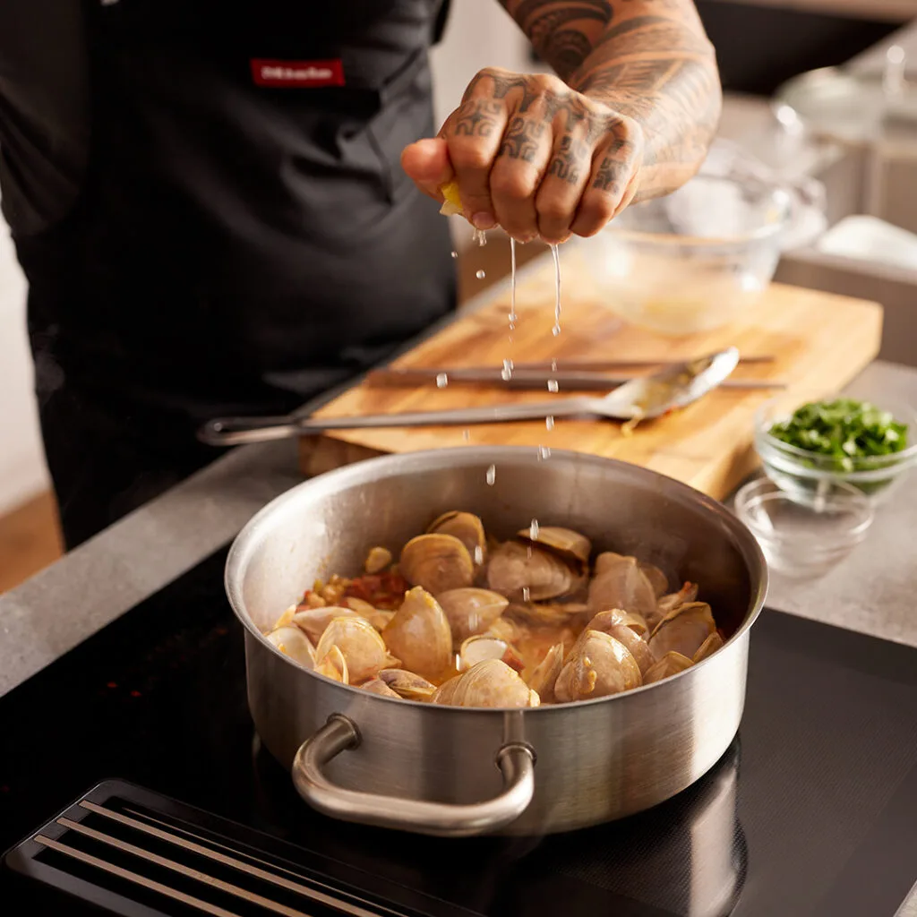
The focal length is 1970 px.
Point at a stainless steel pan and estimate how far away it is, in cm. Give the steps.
Pixel: (493, 745)
Opposite edges: (247, 649), (747, 649)
Size in pixels = 747 - 247 = 500 px
Physical size ≈ 23.0 cm
Depth = focal length × physical size / size in pixels = 1970 × 23.0 / 500 = 90.6 cm
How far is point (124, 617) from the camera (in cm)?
107.0
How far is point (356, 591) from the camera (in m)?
1.066
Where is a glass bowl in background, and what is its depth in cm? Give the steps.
Pixel: (692, 253)
Opposite edges: (601, 292), (790, 211)
Size in pixels = √((790 - 601)² + (292 - 211)²) = 206 px
Physical size ≈ 14.0 cm
Depth = focal length × physical size / size in pixels = 1970 × 14.0 / 206 = 133.9 cm
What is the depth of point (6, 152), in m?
1.300
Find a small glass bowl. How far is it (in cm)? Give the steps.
Pixel: (804, 526)
Opposite edges: (736, 514), (867, 531)
Size in pixels = √((867 - 736)² + (531 - 514)²) = 132 px
Physical size ≈ 7.7 cm
Depth = focal length × physical size / size in pixels = 1970 × 7.7 / 132 = 114.9 cm
